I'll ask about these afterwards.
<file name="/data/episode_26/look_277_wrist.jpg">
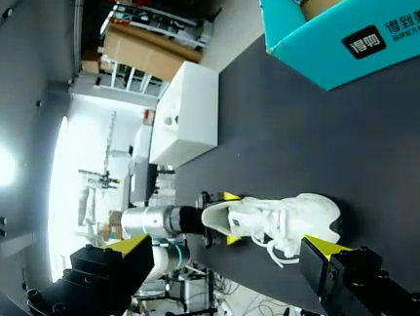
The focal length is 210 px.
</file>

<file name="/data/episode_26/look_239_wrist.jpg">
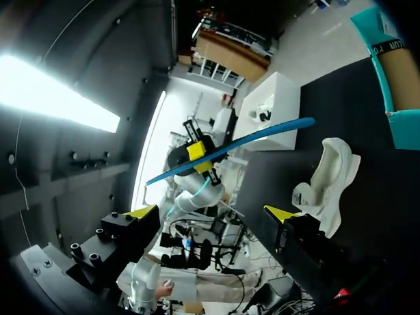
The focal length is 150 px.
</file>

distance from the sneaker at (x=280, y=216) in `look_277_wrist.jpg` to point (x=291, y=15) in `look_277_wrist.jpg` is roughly 0.40 metres
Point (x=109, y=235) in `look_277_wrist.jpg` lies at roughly 3.76 metres from the camera.
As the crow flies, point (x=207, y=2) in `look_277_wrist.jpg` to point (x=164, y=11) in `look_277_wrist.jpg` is 1.47 metres.
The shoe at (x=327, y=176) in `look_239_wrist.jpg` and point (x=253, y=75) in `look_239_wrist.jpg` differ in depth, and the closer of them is the shoe at (x=327, y=176) in `look_239_wrist.jpg`.
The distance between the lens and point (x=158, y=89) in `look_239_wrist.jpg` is 4.46 metres.
